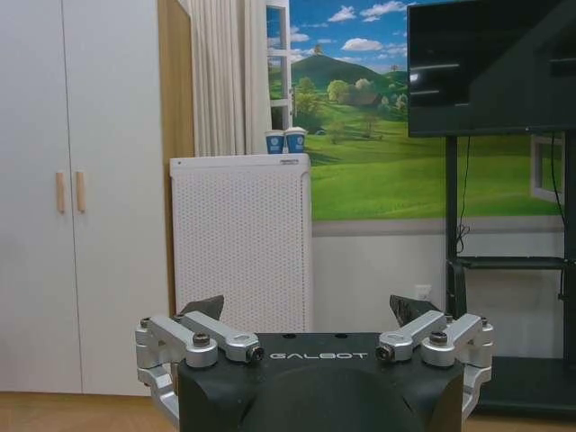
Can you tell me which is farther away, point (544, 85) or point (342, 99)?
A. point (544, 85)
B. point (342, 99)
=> B. point (342, 99)
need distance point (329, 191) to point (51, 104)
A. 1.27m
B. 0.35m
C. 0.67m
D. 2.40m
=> A. 1.27m
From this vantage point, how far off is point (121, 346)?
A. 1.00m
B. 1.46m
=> B. 1.46m
